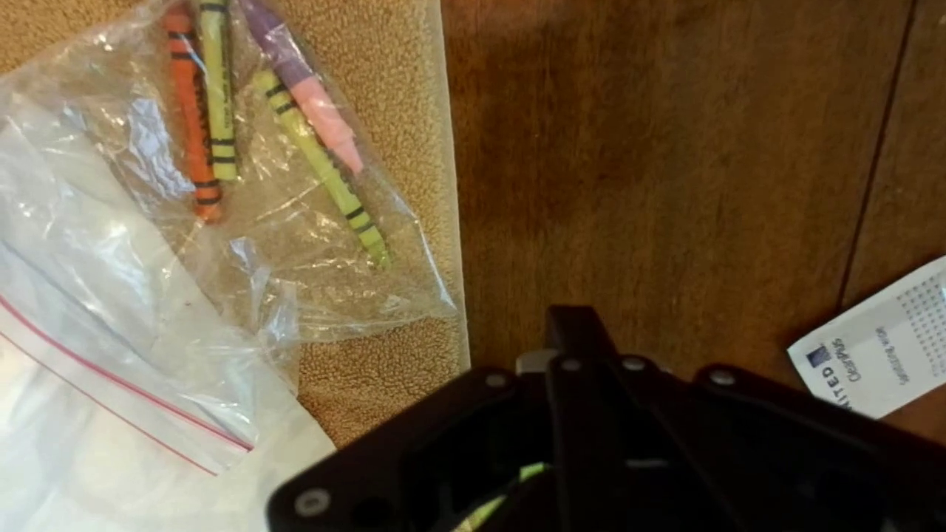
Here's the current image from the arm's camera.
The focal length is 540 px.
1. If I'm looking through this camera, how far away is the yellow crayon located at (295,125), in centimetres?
Around 19.4 cm.
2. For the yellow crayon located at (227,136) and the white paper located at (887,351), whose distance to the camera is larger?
The white paper.
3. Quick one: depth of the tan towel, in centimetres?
Around 19.6 cm.
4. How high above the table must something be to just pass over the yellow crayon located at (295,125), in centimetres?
Around 1.6 cm.
